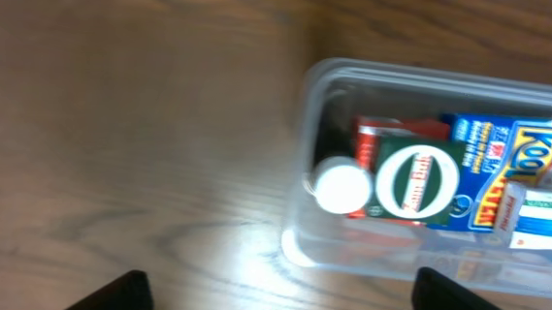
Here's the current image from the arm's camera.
Query: how far left or right do the fingers have to go to be in line with the blue cardboard Kool Fever box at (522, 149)
In m, please.
Result: right by 0.196 meters
Query: If we only count the gripper's forward direction, how far is the blue cardboard Kool Fever box from the fingertips (m)?
Result: 0.159 meters
